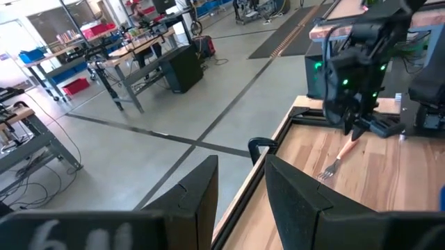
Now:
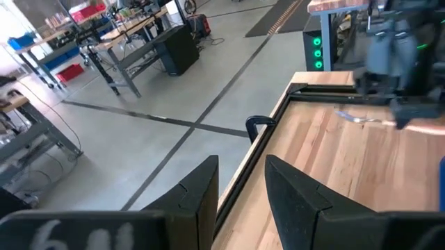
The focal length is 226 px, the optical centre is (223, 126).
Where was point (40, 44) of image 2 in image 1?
[50, 59]
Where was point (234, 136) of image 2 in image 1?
[236, 156]
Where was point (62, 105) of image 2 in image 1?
[65, 118]
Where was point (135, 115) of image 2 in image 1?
[137, 131]
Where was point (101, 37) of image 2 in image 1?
[109, 54]
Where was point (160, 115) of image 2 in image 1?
[162, 132]
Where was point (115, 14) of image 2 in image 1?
[124, 33]
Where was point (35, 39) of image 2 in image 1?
[45, 54]
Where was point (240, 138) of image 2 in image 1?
[242, 158]
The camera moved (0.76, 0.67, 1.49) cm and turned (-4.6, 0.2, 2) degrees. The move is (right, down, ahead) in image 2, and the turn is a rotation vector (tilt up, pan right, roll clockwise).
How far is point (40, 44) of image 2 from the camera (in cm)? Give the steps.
Same point in image 1: (50, 59)
Lens distortion: small
With the camera's turn undone = (50, 59) rotated by (4.6, -0.2, -2) degrees = (41, 45)
Disparity in x = 41 - 40 = 1 px, too small to triangulate
Depth: about 469.7 cm
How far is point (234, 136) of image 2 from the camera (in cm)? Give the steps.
Same point in image 1: (236, 156)
Lens distortion: small
With the camera's turn undone = (236, 156) rotated by (4.6, -0.2, -2) degrees = (236, 137)
Disparity in x = 236 - 234 = 2 px, too small to triangulate
Depth: about 208.7 cm
